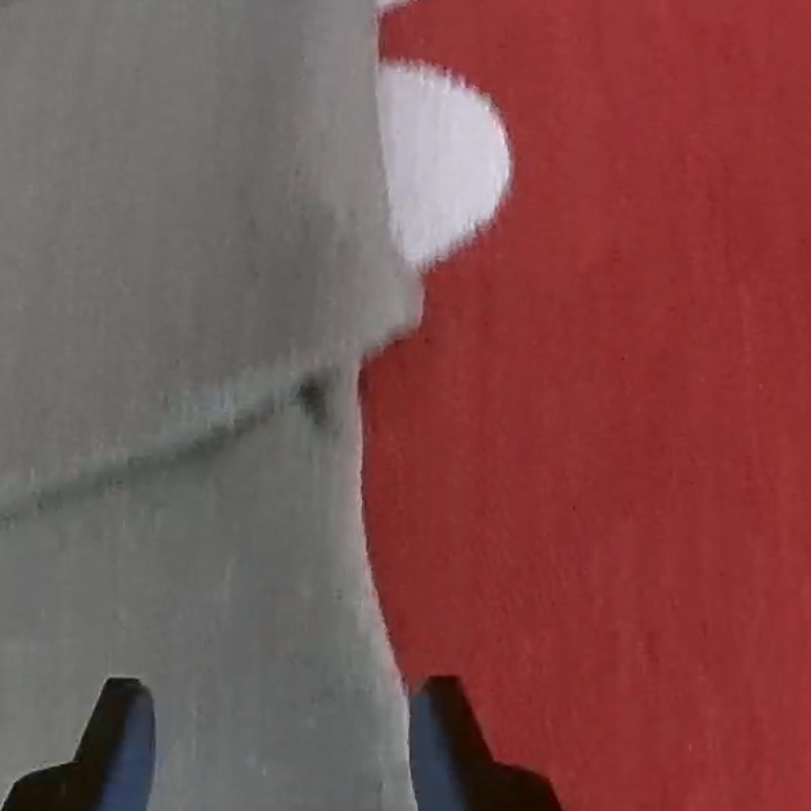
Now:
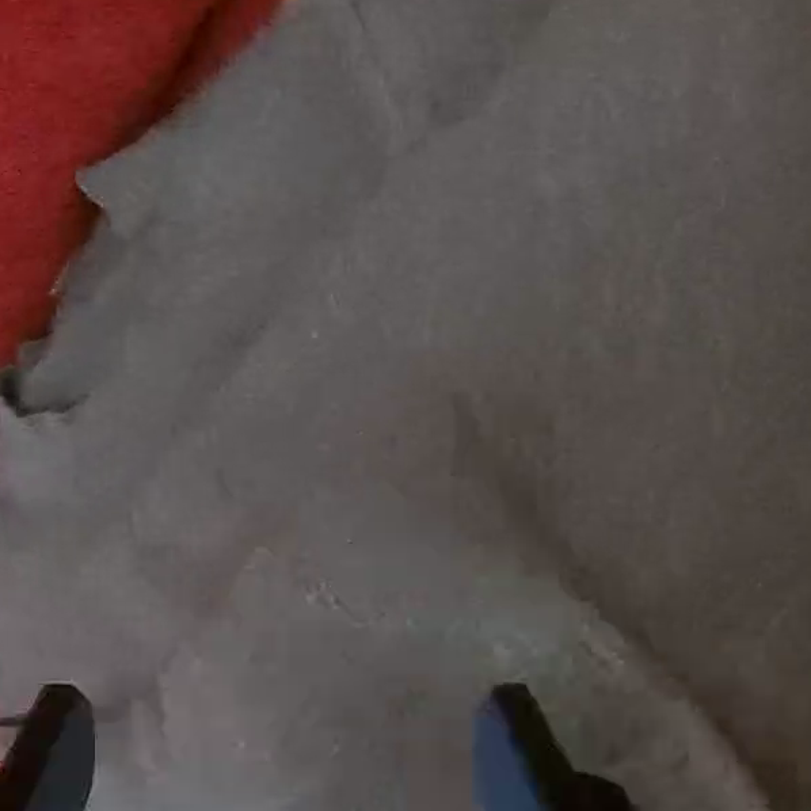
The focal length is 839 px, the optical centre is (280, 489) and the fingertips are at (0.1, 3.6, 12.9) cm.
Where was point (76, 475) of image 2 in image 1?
out of view
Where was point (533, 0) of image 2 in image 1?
out of view
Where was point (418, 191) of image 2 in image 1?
[17, 21]
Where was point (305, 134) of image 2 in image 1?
out of view
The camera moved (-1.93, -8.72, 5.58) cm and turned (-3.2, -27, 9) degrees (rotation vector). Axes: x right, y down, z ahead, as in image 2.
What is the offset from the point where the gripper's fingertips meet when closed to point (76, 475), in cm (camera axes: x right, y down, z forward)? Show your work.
Same point in image 1: out of view, so can't triangulate
Depth ≈ 30.9 cm
Right of the camera ≈ -7.7 cm
Down from the camera ≈ -0.6 cm
From the fingertips = (right, down, depth) - fingertips = (-7.7, -0.6, 30.9) - (0.1, 3.6, 12.9) = (-7.8, -4.2, 18.0) cm
Is that point where the fingertips would close? no
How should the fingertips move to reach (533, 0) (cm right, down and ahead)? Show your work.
Same point in image 1: out of view, so can't triangulate
Depth ≈ 13.4 cm
Right of the camera ≈ 4.8 cm
Down from the camera ≈ -9.3 cm
From the fingertips = (right, down, depth) - fingertips = (4.8, -9.3, 13.4) - (0.1, 3.6, 12.9) = (4.7, -12.9, 0.5) cm
Is that point where the fingertips would close? no
